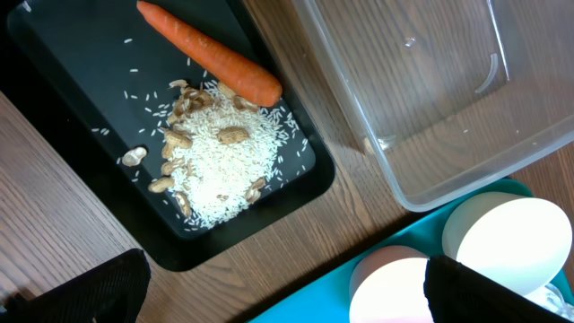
[request] What is the projected distance from the fingertips to the black tray at pixel x=73, y=100 along the approach direction? No need to be exact. Reply in plain English.
[reply] Roughly 18 cm ahead of the tips.
[request] How much does the wrist need to advance for the fingertips to be even with the pink bowl at pixel x=390, y=287? No need to be exact. Reply in plain English.
[reply] Estimated 13 cm.
[request] how far to strafe and how far to raise or lower to aim at the pink bowl at pixel x=390, y=287
No need to be exact. Reply in plain English.
[reply] Correction is 10 cm right and 17 cm down.
[request] Which side would I find the black tray at pixel x=73, y=100 on relative to my fingers, left or right? Reply in plain English.
[reply] I'd say left.
